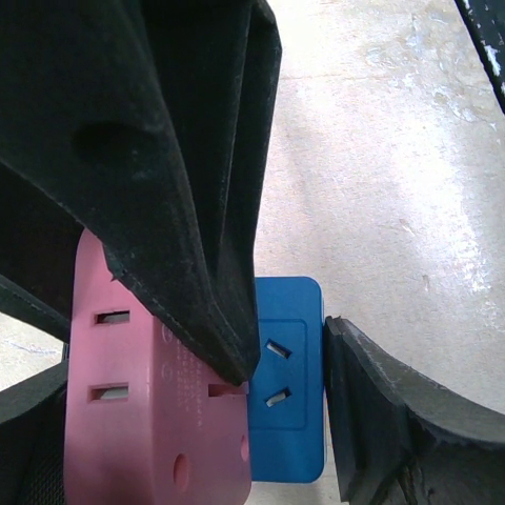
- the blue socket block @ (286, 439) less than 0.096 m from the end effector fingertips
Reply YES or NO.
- YES.
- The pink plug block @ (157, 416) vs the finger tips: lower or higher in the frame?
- Lower.
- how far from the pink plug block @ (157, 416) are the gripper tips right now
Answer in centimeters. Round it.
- About 8 cm.
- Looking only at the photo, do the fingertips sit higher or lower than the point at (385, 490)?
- Higher.
